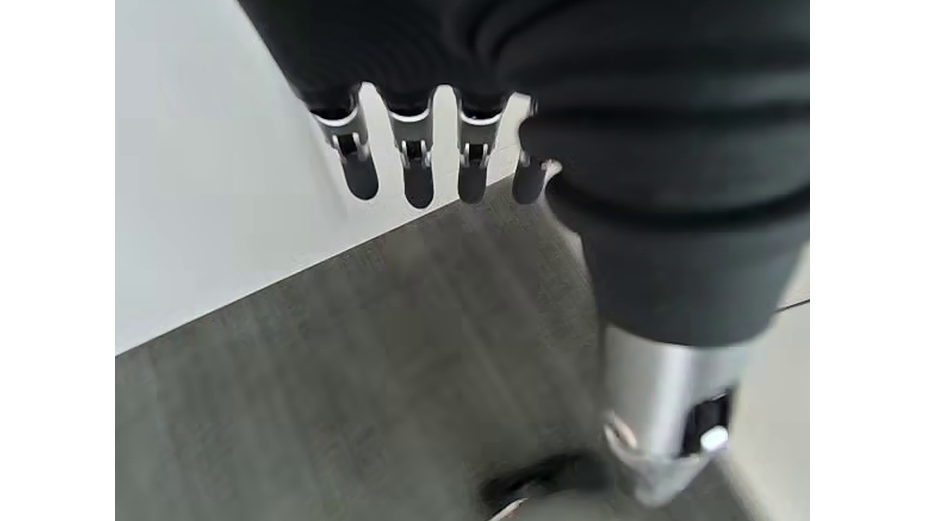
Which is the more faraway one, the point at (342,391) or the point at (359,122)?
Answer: The point at (342,391)
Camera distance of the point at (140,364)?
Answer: About 22.1 inches
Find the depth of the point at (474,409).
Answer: About 21.7 inches
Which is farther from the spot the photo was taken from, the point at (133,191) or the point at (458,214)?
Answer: The point at (458,214)
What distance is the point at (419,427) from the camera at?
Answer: About 21.3 inches
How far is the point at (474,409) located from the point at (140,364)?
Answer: About 19.8 inches
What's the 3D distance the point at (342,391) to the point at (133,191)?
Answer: About 13.9 inches
